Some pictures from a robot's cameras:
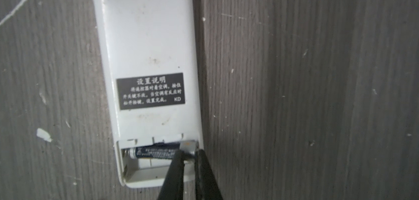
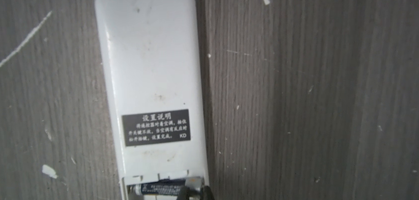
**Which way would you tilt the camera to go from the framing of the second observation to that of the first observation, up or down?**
Down.

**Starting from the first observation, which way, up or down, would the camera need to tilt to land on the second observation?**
Up.

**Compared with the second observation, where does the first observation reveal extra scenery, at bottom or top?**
Bottom.

